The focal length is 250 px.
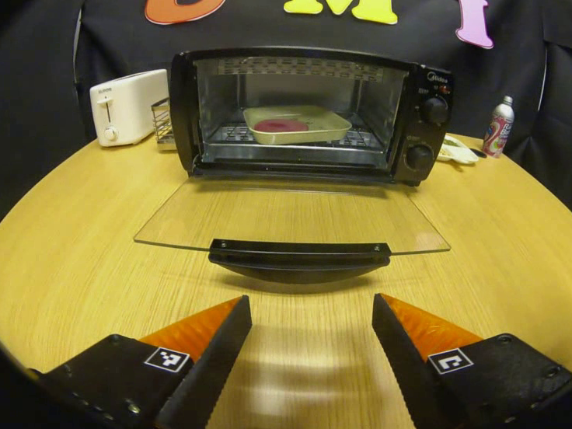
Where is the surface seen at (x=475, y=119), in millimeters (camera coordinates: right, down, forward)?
(613, -350, 581)

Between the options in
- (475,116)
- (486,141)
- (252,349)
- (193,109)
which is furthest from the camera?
(475,116)

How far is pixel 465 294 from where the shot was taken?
16.9cm

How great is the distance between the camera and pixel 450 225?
245 millimetres

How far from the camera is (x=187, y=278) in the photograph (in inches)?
7.75

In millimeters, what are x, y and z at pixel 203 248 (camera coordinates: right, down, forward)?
(-79, 37, 225)

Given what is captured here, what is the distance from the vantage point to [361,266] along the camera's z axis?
0.168m

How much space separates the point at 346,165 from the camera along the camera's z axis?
28.7 cm

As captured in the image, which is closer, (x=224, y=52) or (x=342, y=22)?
(x=224, y=52)

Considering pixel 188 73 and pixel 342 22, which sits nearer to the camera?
pixel 188 73

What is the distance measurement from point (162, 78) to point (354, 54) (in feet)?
1.489

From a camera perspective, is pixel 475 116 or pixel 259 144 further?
pixel 475 116

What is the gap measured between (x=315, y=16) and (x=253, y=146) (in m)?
0.501

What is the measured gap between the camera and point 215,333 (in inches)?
4.08

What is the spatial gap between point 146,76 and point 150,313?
0.462 metres

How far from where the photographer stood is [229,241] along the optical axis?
17.3cm

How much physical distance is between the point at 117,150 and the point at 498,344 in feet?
1.891

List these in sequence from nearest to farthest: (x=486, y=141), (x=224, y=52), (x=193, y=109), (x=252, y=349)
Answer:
1. (x=252, y=349)
2. (x=224, y=52)
3. (x=193, y=109)
4. (x=486, y=141)

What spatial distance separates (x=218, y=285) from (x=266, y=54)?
245 millimetres

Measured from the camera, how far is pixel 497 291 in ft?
0.536

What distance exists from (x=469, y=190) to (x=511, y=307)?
0.751 feet

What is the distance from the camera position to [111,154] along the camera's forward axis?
0.386 metres

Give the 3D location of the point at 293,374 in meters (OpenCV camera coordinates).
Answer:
(0.000, 0.122, 0.134)
